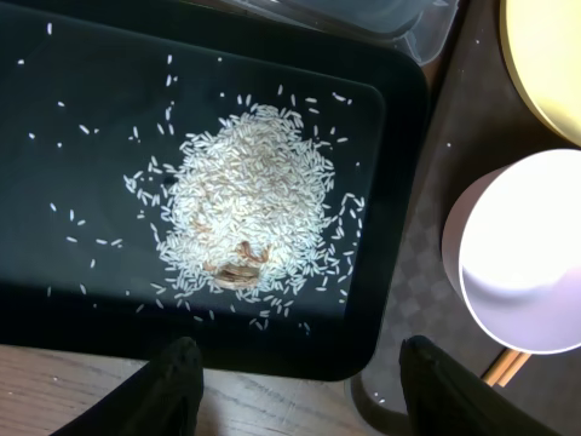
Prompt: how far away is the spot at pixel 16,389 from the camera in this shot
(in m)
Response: 0.246 m

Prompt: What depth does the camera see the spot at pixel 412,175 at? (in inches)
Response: 8.8 in

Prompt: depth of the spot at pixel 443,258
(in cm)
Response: 25.0 cm

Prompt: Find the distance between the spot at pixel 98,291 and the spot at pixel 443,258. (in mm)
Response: 216 mm

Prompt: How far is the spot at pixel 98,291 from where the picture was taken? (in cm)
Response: 24.1 cm

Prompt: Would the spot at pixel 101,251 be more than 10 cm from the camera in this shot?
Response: yes

